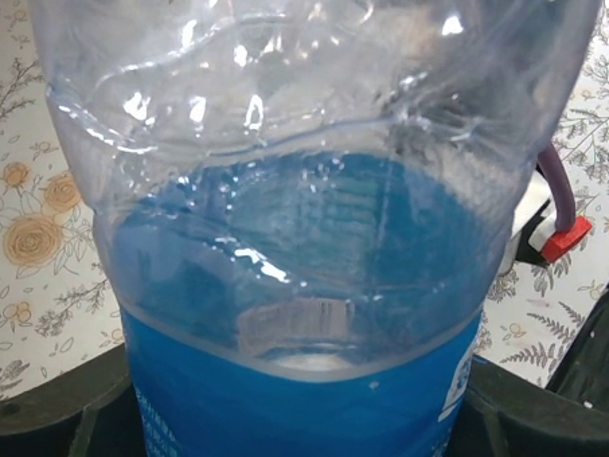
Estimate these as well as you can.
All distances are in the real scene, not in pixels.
Prompt: What is the distance between the spot at pixel (x=574, y=362) and the spot at pixel (x=390, y=420), measured point to point? Answer in a sentence.
Response: The Euclidean distance from the spot at pixel (x=574, y=362) to the spot at pixel (x=390, y=420) measures 35.6 centimeters.

Prompt: Looking at this photo, what's the depth of the spot at pixel (x=18, y=82)? Answer in a sentence.
Response: From the lens, the spot at pixel (x=18, y=82) is about 41.6 centimeters away.

Prompt: How far from the camera would you say the spot at pixel (x=574, y=256) is? Answer in a sentence.
Response: The spot at pixel (x=574, y=256) has a depth from the camera of 40.3 centimeters.

